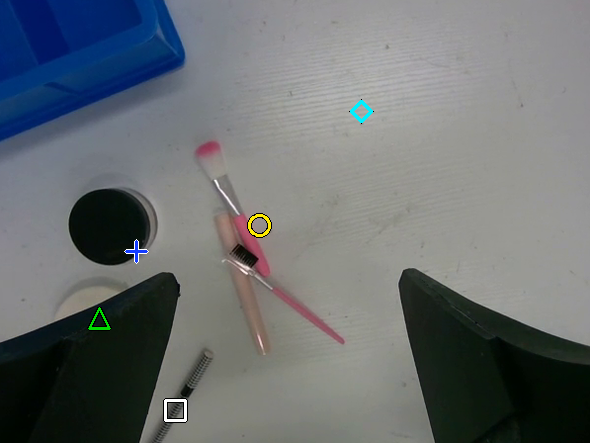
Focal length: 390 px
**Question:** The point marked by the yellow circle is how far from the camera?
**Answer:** around 33.6 cm

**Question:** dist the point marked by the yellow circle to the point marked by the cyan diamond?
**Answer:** around 12.8 cm

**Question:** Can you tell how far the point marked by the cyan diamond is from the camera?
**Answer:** around 32.4 cm

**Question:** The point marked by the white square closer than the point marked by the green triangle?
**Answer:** no

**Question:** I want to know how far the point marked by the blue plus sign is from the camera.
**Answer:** around 31.2 cm

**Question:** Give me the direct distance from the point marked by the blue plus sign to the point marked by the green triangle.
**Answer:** around 22.9 cm

